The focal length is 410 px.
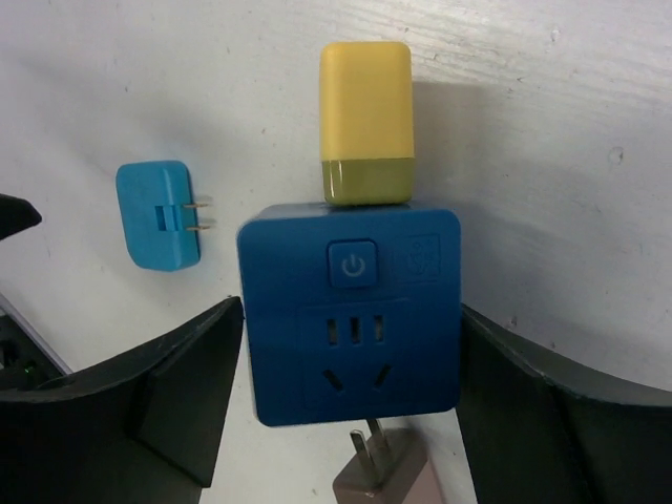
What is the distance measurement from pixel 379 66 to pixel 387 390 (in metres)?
0.088

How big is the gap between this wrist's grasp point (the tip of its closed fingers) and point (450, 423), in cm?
7.6

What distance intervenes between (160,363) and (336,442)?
0.513 feet

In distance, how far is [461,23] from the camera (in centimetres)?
14.0

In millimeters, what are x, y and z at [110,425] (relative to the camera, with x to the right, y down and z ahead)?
(-37, 27, 65)

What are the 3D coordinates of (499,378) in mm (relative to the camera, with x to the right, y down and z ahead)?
(33, 26, 89)

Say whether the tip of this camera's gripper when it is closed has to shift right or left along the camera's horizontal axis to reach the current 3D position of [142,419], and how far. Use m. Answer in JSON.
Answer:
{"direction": "left", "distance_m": 0.035}

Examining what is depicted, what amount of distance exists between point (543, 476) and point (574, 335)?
3.33 inches

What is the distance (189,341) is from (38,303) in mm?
426

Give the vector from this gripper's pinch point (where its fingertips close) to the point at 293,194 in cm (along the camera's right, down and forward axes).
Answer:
(-2.3, -4.8, 4.8)

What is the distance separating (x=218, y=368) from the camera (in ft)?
0.386

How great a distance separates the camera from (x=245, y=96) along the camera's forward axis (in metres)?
0.201

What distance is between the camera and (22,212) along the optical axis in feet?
0.643

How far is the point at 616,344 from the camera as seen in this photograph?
135mm

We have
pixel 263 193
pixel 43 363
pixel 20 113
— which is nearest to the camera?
pixel 263 193

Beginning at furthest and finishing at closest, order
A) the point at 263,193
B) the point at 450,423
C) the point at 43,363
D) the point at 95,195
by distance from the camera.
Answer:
the point at 43,363, the point at 95,195, the point at 263,193, the point at 450,423

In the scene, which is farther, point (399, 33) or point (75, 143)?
point (75, 143)

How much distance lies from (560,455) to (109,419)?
7.1 centimetres

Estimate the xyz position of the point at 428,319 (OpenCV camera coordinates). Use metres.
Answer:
(0.022, 0.016, 0.110)

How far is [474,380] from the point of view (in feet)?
0.349

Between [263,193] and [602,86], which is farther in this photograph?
[263,193]

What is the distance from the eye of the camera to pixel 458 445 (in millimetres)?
177

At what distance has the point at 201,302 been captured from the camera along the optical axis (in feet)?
0.850

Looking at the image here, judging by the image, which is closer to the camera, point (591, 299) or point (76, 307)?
point (591, 299)

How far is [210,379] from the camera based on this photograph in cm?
11.0

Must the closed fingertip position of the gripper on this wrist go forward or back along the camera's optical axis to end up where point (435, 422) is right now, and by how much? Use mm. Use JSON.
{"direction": "forward", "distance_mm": 32}

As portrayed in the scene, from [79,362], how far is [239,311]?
1.137ft
